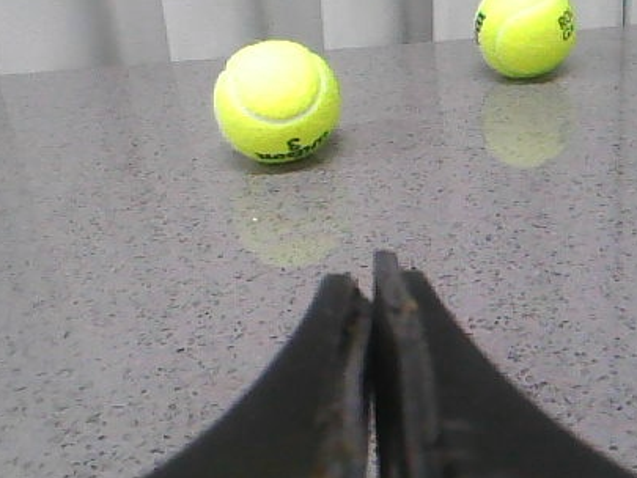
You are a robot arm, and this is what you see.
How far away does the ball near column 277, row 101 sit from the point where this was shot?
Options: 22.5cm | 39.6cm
39.6cm
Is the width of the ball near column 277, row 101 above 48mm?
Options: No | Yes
Yes
